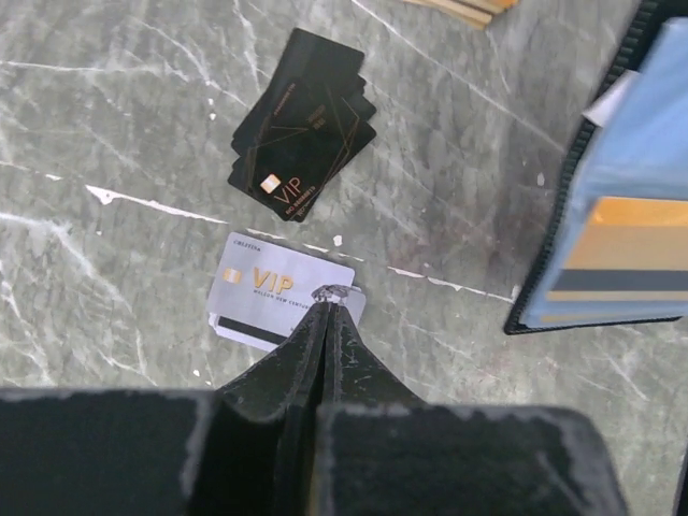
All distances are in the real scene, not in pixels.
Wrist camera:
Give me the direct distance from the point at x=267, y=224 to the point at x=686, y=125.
23.3 cm

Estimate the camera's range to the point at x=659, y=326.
30.2 cm

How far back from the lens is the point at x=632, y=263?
19.5 cm

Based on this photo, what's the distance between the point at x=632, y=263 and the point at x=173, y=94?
29.7 cm

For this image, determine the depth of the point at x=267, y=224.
31.4 cm

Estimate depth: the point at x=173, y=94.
32.3 cm

